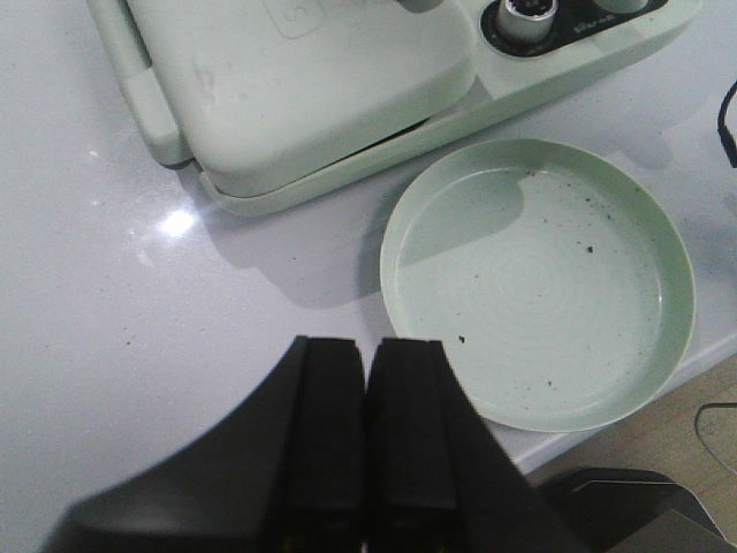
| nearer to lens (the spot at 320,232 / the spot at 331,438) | The spot at 331,438 |
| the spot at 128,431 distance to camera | 32.0cm |
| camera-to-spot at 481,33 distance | 35.4cm |
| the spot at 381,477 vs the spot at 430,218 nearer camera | The spot at 381,477 |
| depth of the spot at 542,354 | 33.3cm |
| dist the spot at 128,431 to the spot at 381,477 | 28.9cm |
